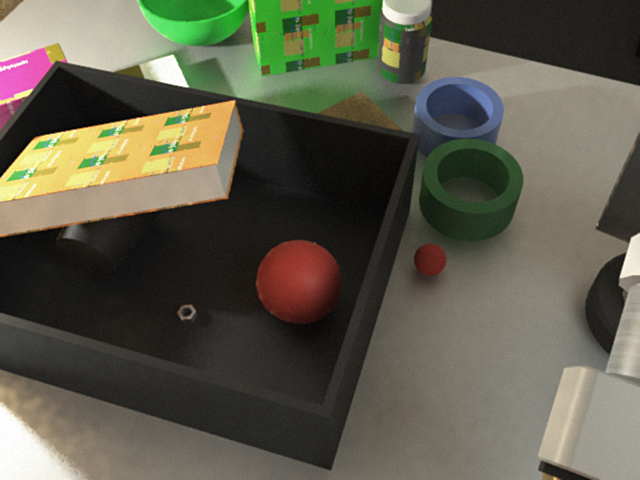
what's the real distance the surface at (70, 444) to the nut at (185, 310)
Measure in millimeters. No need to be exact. 161 mm
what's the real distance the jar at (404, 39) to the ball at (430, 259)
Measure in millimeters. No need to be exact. 291 mm
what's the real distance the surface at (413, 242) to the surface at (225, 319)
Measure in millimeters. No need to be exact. 216 mm
